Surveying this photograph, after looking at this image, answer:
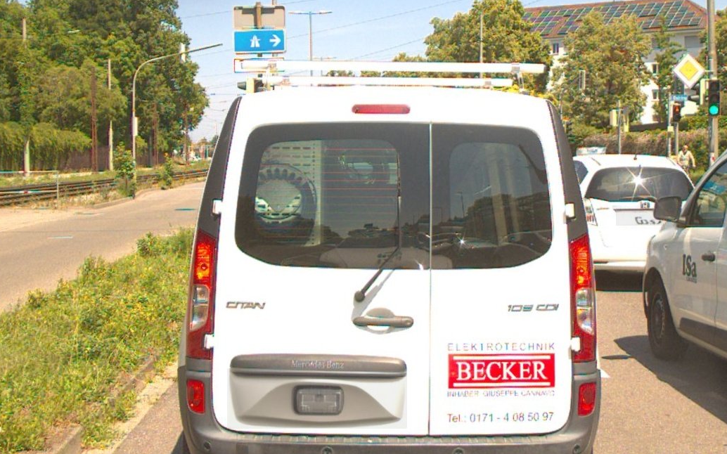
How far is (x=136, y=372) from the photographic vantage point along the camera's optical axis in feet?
24.4

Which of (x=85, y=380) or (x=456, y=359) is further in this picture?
(x=85, y=380)

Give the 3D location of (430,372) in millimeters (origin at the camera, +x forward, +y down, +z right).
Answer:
(4367, 525, 256)

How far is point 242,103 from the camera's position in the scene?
439 cm

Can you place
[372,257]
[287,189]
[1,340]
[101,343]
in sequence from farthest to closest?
[1,340]
[101,343]
[287,189]
[372,257]

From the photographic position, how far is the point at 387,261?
4.38 m

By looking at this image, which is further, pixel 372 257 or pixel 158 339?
pixel 158 339

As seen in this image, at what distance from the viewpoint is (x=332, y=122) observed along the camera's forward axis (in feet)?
14.6

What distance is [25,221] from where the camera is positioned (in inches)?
1081

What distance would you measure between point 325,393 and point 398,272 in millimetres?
512

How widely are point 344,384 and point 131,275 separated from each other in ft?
26.4

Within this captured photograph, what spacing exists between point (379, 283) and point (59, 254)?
14.5m

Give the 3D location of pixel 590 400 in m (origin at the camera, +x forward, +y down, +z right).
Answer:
(4.21, 0.61, 0.84)

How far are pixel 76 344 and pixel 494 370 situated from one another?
3.59m

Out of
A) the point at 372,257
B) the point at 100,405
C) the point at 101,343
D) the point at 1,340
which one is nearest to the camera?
the point at 372,257

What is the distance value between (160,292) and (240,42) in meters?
16.3

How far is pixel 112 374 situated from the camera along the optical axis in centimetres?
684

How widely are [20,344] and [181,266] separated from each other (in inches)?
201

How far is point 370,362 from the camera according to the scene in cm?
431

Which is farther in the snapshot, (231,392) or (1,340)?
(1,340)

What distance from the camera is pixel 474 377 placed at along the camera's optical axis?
4416 millimetres

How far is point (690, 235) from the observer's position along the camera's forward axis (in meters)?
8.11

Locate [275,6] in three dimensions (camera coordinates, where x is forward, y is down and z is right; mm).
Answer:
(28307, -5276, -2210)
